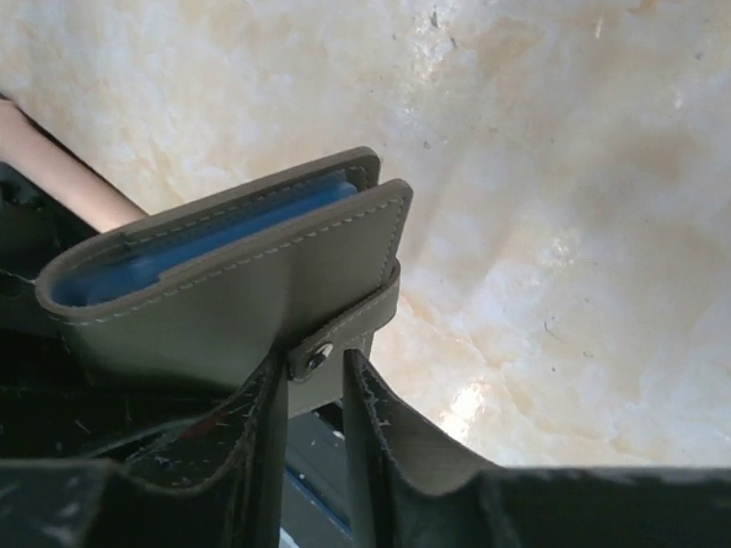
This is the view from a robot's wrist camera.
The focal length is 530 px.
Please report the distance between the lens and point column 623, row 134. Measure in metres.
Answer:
approx. 0.178 m
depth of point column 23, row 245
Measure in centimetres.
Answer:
approx. 39.4 cm
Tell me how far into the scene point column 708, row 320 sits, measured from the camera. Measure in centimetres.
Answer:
approx. 18.1 cm
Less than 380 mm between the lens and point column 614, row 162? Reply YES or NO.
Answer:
YES
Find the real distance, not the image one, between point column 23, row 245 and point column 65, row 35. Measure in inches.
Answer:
approx. 6.3 in
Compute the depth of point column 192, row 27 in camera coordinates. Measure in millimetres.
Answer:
approx. 275 mm
